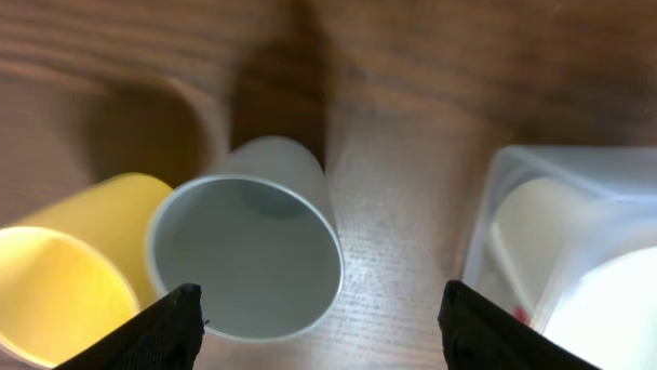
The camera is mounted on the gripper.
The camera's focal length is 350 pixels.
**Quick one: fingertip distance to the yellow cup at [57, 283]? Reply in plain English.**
The distance separating the yellow cup at [57, 283] from the fingertips is 161 mm.

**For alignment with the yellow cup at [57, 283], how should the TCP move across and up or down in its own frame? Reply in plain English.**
In the gripper's frame, pointing the fingers straight at the yellow cup at [57, 283] calls for a shift of 135 mm left and 56 mm down.

